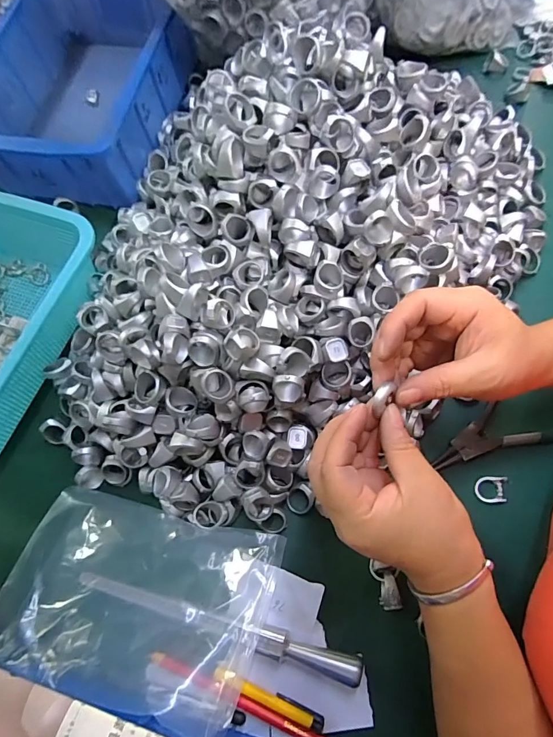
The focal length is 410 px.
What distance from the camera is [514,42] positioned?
0.548m

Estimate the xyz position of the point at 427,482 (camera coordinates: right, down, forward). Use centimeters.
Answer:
(8.7, 6.7, 22.4)

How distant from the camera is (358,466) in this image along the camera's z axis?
0.259 meters

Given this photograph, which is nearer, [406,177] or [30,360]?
[406,177]

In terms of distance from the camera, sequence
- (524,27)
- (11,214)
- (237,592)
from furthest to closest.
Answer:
(524,27)
(11,214)
(237,592)

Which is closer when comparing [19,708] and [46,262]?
[19,708]

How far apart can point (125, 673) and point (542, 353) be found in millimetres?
380

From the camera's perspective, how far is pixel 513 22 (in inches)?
21.64

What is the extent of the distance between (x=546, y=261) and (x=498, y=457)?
212mm

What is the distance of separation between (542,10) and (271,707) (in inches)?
31.61

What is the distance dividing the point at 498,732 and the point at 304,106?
18.52 inches

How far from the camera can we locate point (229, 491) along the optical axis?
33.1cm

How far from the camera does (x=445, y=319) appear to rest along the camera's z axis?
0.814ft

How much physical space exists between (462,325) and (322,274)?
0.142 meters

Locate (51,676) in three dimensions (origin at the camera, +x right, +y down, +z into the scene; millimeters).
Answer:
(-155, 215, 267)

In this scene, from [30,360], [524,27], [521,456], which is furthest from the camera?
[524,27]

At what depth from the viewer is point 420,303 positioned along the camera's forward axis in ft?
0.801

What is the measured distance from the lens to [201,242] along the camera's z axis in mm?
391

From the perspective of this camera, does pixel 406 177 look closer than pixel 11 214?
Yes

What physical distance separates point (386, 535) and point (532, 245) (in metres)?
0.352

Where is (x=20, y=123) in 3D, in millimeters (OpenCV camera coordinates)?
(-313, -292, 593)

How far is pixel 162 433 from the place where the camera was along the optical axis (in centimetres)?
35.2

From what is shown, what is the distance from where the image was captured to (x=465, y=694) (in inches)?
8.06
